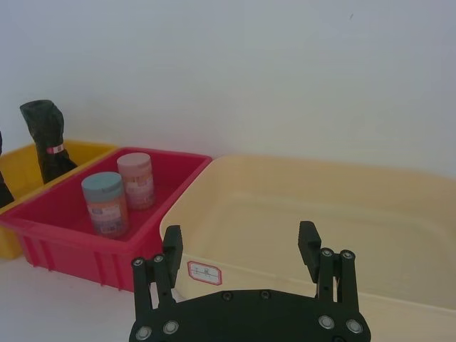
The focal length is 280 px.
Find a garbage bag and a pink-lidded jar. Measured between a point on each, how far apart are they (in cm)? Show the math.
Garbage bag: pixel (41, 114), depth ≈ 41.8 cm
Pink-lidded jar: pixel (135, 165), depth ≈ 41.4 cm
Difference in the image plane ≈ 16.4 cm
Depth difference = 41.8 − 41.4 = 0.4 cm
Total distance = √(difference in the image plane² + depth difference²) = √(16.4² + 0.4²) = 16.4 cm
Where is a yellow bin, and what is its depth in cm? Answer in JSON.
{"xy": [19, 167], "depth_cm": 50.2}
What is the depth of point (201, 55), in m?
0.415
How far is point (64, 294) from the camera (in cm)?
30.4
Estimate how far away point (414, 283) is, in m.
0.306
